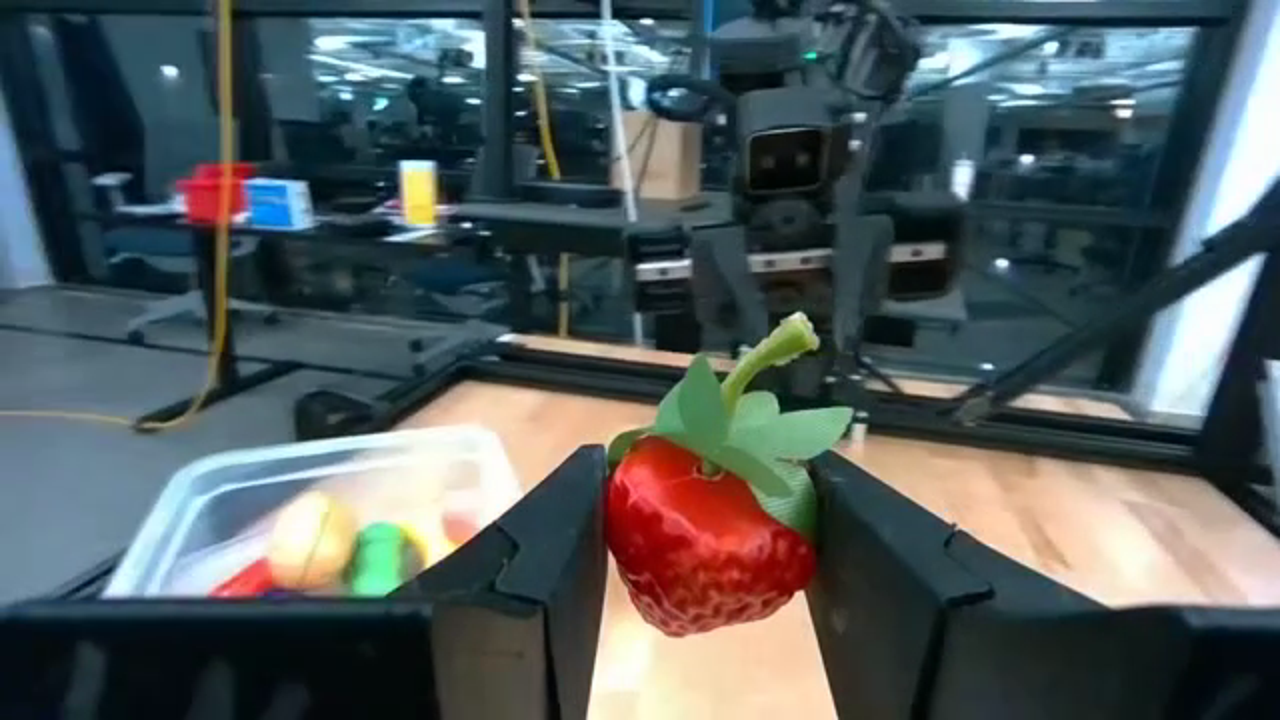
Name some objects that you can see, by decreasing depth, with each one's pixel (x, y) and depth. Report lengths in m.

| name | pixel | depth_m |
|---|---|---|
| office chair | [171, 149] | 3.481 |
| red plastic bin | [201, 193] | 2.088 |
| yellow box | [419, 185] | 2.048 |
| blue white box | [273, 203] | 1.968 |
| cardboard box | [665, 157] | 1.137 |
| clear plastic container | [215, 517] | 0.359 |
| yellow toy fruit | [431, 545] | 0.355 |
| green toy vegetable | [377, 569] | 0.325 |
| red toy | [255, 581] | 0.314 |
| yellow toy fruit | [313, 541] | 0.308 |
| red toy | [711, 519] | 0.086 |

